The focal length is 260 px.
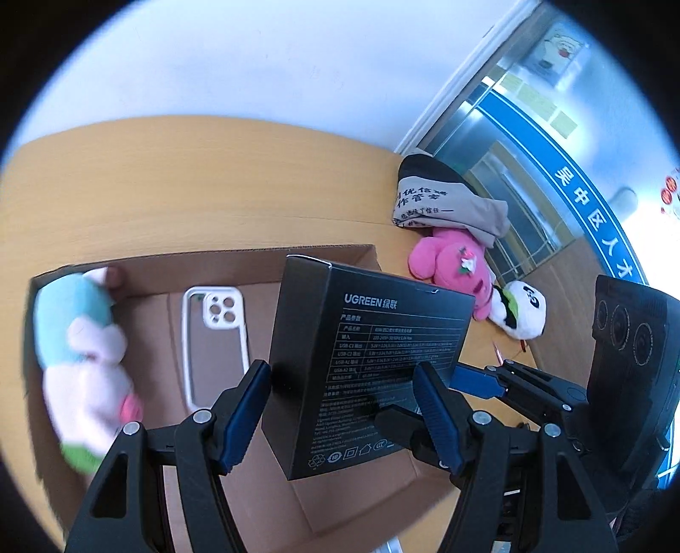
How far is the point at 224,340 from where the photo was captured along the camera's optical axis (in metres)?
0.271

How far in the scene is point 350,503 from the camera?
0.235 metres

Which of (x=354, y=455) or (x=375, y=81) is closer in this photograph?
(x=354, y=455)

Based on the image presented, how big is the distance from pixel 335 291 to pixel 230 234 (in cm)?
31.8

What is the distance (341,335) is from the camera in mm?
100

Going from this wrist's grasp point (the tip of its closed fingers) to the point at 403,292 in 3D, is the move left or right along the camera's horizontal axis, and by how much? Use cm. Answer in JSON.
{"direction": "right", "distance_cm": 2.7}

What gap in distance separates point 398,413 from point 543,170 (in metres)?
0.813

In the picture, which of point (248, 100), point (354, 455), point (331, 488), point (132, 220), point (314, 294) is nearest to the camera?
point (314, 294)

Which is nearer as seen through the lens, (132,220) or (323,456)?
(323,456)

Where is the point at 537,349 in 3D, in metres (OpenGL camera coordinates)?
(0.579, -0.172, -0.607)

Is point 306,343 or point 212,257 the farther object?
point 212,257

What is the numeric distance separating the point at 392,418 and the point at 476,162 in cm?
91.0

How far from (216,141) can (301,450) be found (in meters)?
0.575

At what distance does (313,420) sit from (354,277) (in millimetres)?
63

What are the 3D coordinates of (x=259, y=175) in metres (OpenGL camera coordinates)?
(-0.160, 0.222, -0.444)

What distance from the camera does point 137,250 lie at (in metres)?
0.270

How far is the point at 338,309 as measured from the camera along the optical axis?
0.097 metres

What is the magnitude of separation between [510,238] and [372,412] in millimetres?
785

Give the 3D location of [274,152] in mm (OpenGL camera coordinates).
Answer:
(-150, 305, -501)

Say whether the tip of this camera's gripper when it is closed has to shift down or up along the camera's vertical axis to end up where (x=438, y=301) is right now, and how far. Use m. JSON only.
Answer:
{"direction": "up", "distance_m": 0.030}

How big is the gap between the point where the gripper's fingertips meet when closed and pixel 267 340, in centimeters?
18.9

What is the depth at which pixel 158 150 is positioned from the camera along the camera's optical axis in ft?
1.190

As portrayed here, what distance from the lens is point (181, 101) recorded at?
407 mm

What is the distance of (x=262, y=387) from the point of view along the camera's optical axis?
10.5 cm

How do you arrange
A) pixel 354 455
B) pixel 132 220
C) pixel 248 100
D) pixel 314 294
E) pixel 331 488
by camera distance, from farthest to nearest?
pixel 248 100 > pixel 132 220 > pixel 331 488 > pixel 354 455 > pixel 314 294

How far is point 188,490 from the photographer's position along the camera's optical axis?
0.141 ft

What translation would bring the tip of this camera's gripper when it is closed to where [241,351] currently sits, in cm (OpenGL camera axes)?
(-11.5, -3.2, -14.4)
